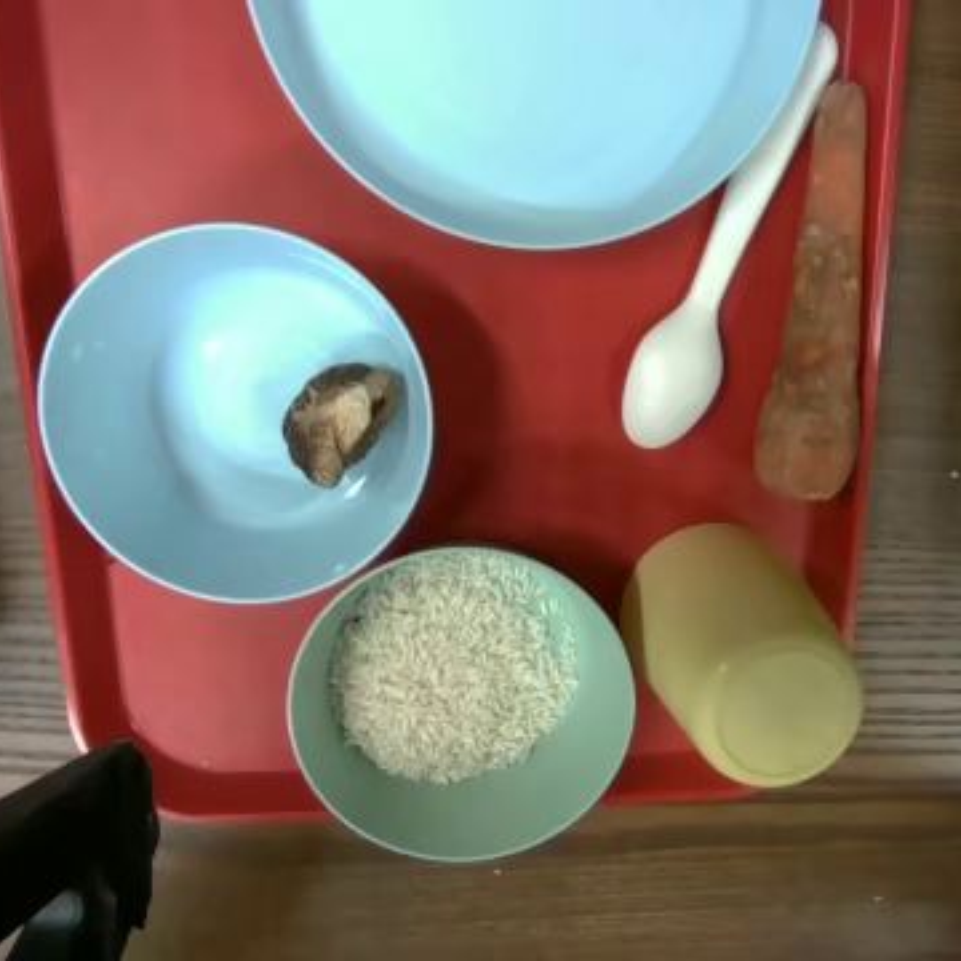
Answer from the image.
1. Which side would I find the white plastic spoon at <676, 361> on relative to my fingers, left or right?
right
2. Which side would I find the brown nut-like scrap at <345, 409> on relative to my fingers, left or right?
left
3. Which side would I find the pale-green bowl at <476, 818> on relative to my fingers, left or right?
left
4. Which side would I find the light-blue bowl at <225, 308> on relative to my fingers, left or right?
left
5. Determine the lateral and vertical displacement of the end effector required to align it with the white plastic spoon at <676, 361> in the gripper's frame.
The alignment correction needed for the white plastic spoon at <676, 361> in the gripper frame is 35 millimetres right and 27 millimetres down.
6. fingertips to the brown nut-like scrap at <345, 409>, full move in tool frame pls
You'd move 76 millimetres left, 30 millimetres down and 193 millimetres forward.
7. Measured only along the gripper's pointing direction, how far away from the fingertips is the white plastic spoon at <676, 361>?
Estimated 231 millimetres.
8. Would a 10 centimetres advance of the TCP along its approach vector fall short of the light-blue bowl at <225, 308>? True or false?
true
